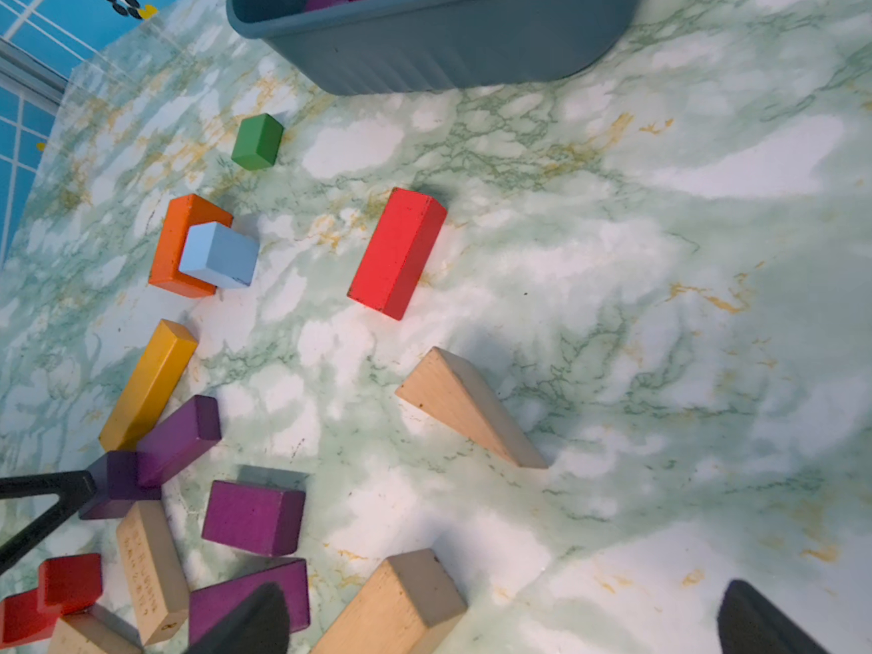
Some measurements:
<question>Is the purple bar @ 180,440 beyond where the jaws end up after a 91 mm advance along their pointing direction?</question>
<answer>Yes</answer>
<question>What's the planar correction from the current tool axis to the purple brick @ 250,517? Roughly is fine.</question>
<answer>Left 121 mm / down 80 mm</answer>
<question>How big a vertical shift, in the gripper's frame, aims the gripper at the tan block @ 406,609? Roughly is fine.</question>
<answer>Down 59 mm</answer>
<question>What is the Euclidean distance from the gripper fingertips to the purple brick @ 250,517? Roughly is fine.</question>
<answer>177 mm</answer>
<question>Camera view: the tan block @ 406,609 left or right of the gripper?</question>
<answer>Left</answer>
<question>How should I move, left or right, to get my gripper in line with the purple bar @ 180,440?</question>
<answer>Left</answer>
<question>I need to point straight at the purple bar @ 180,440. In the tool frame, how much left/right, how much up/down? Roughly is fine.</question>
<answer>Left 188 mm / down 75 mm</answer>
